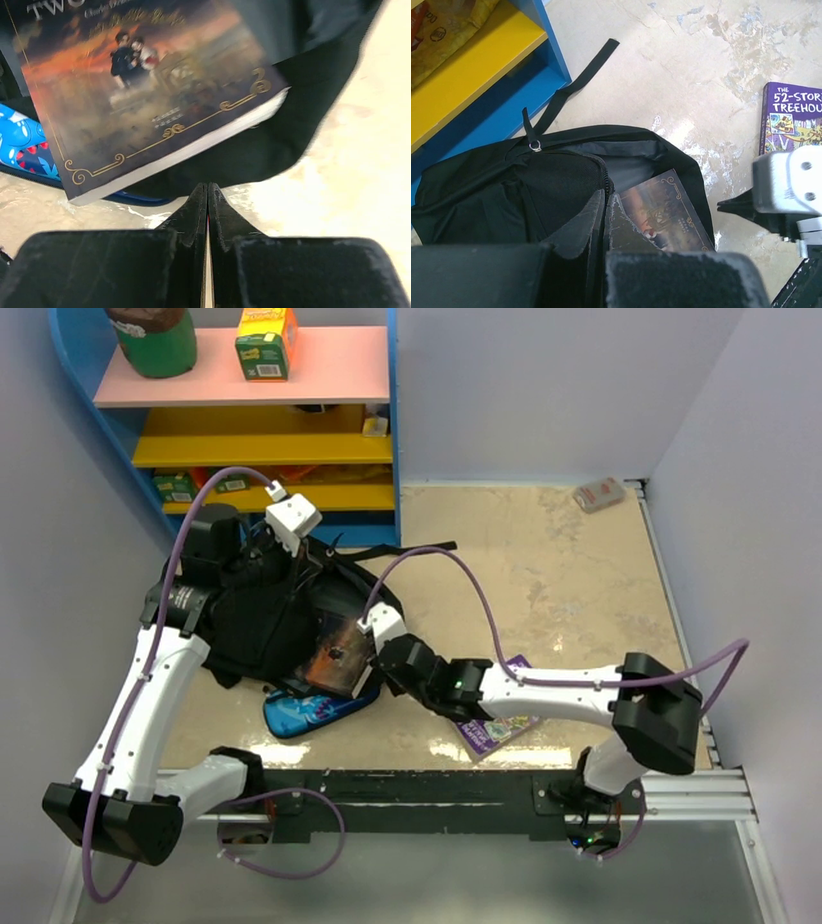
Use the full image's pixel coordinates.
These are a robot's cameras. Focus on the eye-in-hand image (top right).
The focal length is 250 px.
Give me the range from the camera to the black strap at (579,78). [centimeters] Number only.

49.8

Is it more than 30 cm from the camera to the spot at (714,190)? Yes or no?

yes

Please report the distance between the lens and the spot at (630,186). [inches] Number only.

14.3

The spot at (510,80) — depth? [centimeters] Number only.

48.7

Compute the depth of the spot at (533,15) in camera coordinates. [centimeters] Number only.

34.8

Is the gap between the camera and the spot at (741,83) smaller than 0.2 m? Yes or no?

no

